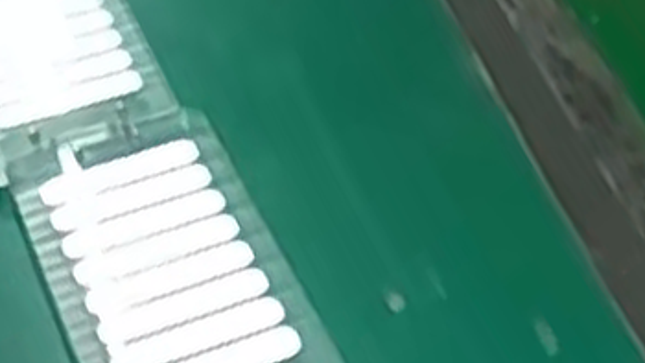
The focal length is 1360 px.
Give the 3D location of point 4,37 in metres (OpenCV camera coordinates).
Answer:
(-0.113, -0.051, 0.480)

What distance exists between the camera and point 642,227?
43.1 cm

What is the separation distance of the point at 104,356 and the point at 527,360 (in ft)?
0.399

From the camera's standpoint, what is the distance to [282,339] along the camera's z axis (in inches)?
15.22

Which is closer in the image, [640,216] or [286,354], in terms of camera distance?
[286,354]

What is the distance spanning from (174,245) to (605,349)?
0.131 meters

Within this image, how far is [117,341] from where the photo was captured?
38.8 cm

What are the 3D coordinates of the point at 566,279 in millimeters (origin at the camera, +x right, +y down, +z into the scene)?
(73, 29, 411)

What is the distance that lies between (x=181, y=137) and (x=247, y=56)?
0.166 feet

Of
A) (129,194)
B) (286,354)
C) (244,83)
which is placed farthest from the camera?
(244,83)

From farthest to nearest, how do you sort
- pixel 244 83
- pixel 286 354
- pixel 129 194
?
pixel 244 83 > pixel 129 194 > pixel 286 354

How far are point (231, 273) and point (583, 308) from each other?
0.105 metres

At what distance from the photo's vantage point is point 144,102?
0.457 m

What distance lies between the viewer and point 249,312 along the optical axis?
392 millimetres

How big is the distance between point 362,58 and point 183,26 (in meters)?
0.067

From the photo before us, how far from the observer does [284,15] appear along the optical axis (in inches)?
19.80

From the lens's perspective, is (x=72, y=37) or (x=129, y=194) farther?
(x=72, y=37)

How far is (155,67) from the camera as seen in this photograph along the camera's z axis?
1.558 ft

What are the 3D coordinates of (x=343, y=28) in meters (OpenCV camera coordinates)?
(0.008, -0.056, 0.496)

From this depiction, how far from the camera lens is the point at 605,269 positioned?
0.417 m

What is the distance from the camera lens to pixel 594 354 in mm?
394

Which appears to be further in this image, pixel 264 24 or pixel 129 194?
pixel 264 24
